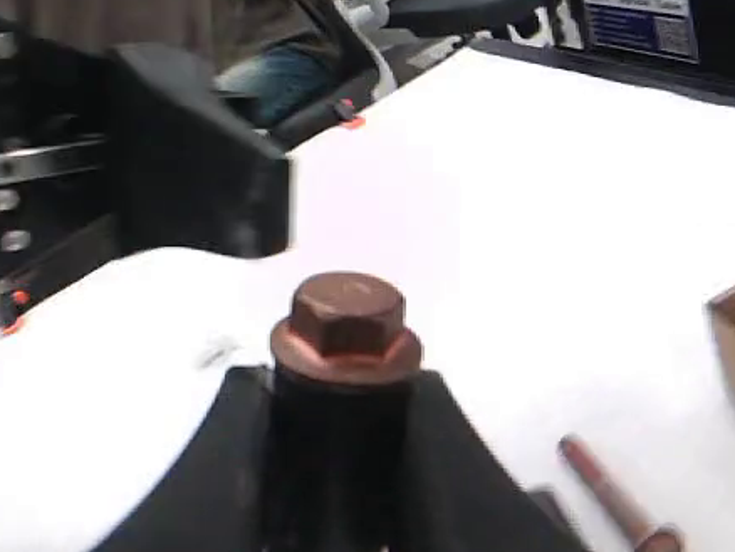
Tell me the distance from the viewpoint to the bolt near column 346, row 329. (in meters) 0.101 m
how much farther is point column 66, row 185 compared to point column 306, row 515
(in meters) 0.097 m
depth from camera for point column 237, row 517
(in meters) 0.081 m
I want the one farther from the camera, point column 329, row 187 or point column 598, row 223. point column 329, row 187
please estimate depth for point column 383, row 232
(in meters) 0.549 m
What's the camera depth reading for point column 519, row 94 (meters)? 0.630 m
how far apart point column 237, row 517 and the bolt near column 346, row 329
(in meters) 0.028 m
